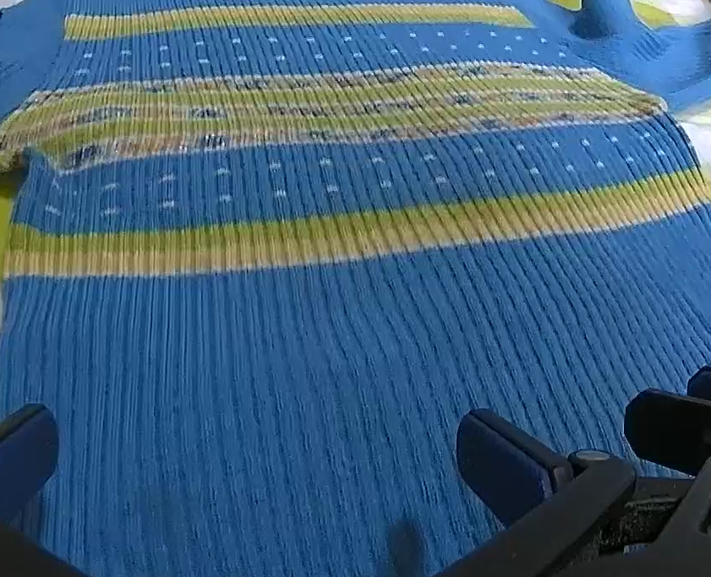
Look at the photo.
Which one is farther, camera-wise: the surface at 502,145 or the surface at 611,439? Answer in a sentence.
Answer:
That's the surface at 502,145.
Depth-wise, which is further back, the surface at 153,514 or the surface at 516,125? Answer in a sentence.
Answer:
The surface at 516,125, it's more distant.
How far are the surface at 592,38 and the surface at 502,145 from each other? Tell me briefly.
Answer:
15.9 cm or so.
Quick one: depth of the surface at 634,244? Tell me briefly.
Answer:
Maybe 26.6 cm.
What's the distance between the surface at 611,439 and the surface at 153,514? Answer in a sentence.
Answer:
That's roughly 14.9 cm.
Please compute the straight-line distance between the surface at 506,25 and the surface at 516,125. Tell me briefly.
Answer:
Best guess: 10.9 cm.
